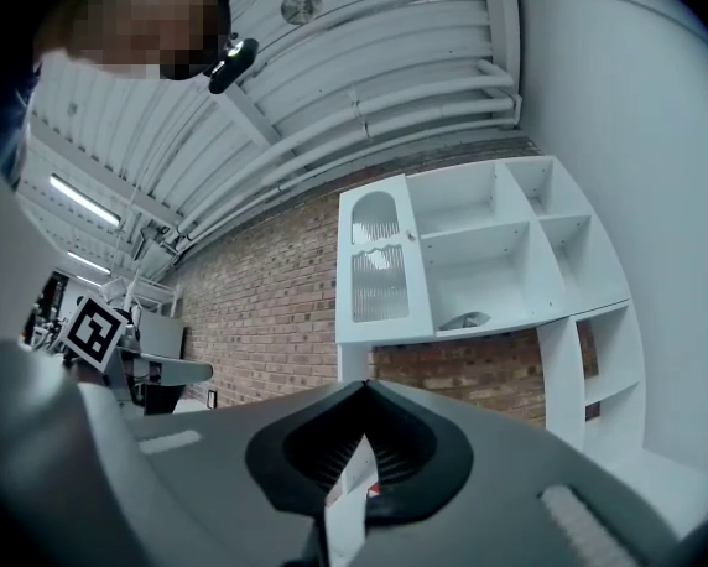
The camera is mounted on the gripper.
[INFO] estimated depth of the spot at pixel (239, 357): 1.188 m
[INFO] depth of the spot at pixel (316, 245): 1.206 m
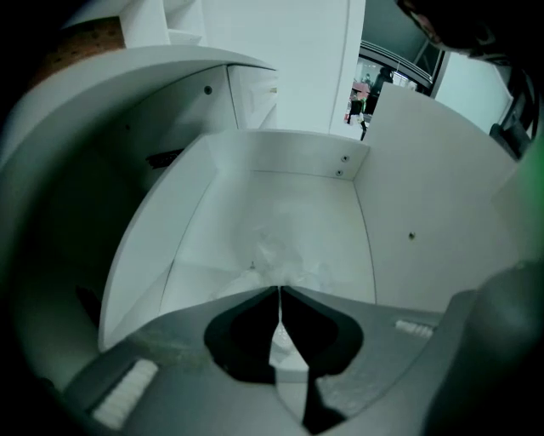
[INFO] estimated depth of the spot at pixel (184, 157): 0.150 m
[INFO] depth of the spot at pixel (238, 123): 0.198 m
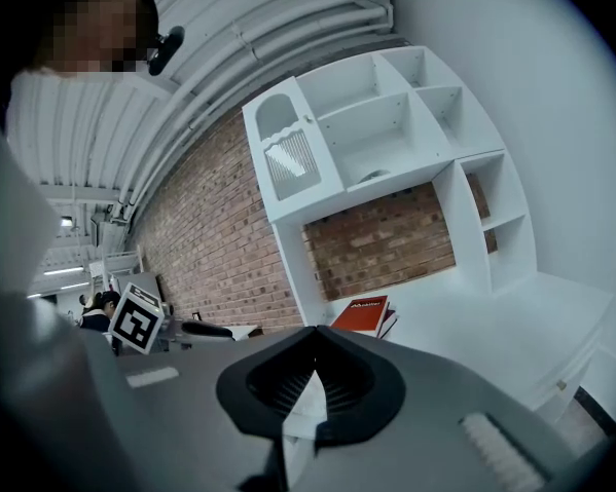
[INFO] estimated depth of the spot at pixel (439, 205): 0.618 m
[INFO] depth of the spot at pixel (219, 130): 1.089 m
